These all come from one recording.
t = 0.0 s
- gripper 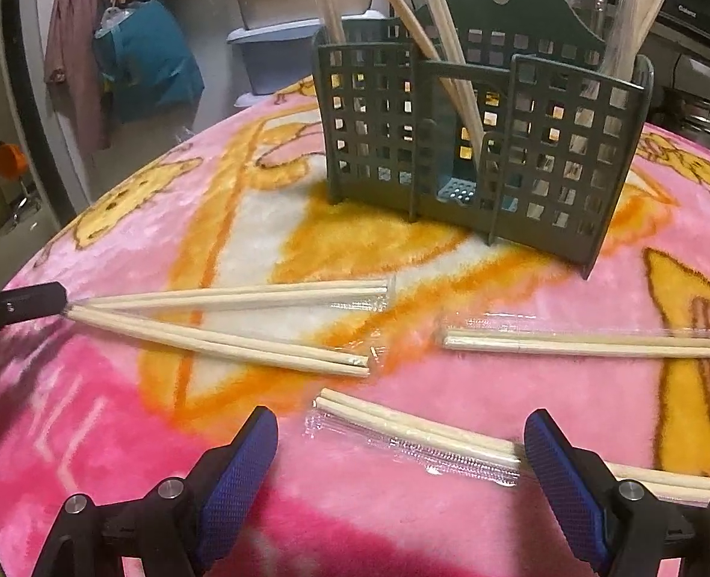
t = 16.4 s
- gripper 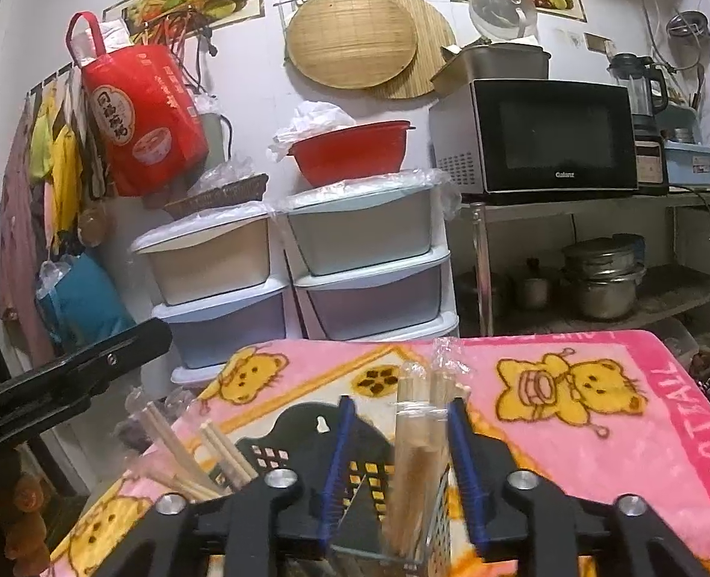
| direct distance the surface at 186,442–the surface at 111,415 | 88.8 cm |
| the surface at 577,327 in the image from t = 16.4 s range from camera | 85.3 cm |
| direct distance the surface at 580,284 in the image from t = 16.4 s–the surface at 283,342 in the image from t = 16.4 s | 77.7 cm |
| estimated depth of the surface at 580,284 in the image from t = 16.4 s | 86.7 cm |
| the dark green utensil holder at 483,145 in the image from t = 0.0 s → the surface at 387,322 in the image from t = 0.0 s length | 10.0 cm |
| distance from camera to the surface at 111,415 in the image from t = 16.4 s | 106.4 cm |
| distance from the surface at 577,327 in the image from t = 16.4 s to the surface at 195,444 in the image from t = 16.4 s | 92.3 cm |
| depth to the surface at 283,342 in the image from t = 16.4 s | 74.6 cm |
